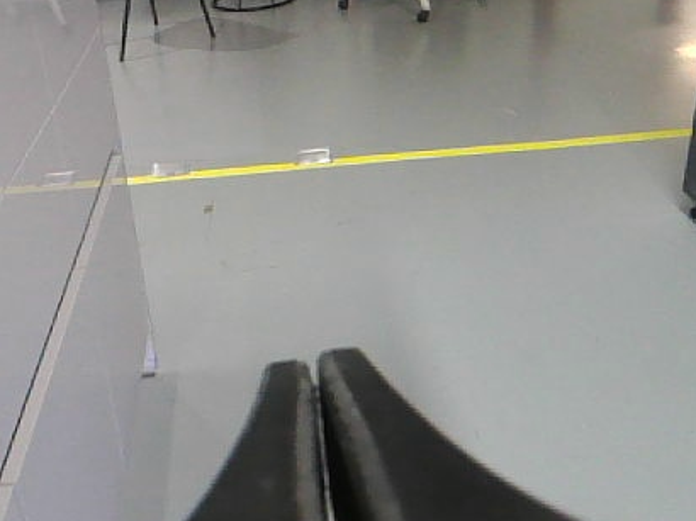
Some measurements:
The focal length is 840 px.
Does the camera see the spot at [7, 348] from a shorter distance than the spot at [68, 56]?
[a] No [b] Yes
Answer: b
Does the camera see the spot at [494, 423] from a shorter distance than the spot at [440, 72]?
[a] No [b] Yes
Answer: b
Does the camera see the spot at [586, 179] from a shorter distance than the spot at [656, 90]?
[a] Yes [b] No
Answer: a
